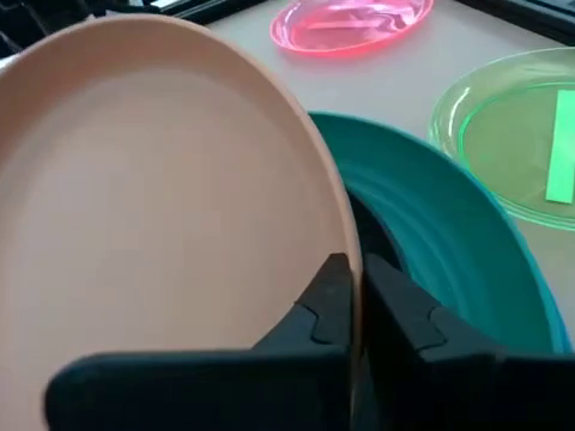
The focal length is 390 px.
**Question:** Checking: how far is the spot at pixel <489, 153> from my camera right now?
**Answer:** 22.8 cm

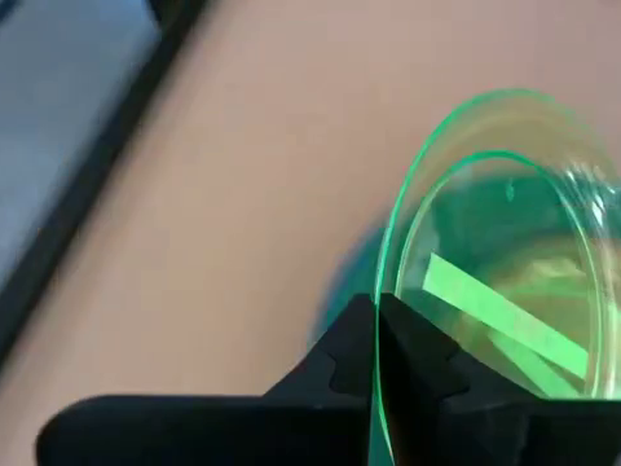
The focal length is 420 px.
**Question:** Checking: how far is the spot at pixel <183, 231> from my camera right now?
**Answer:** 26.2 cm

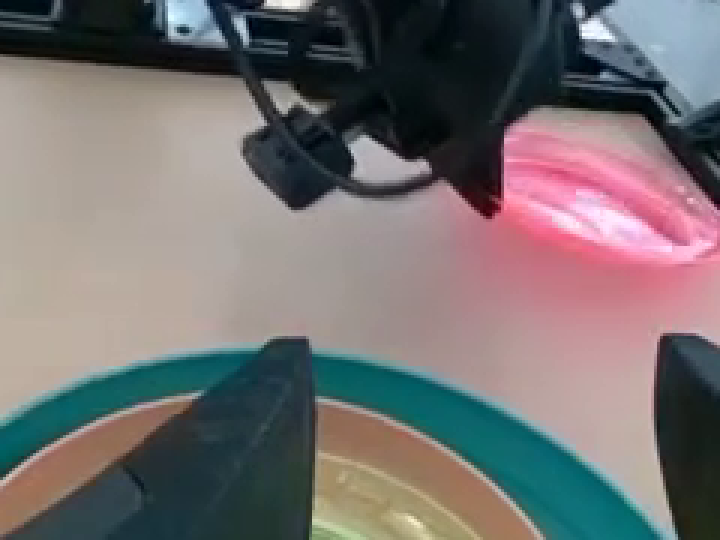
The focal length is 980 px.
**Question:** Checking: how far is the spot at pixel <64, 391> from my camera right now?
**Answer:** 31.9 cm

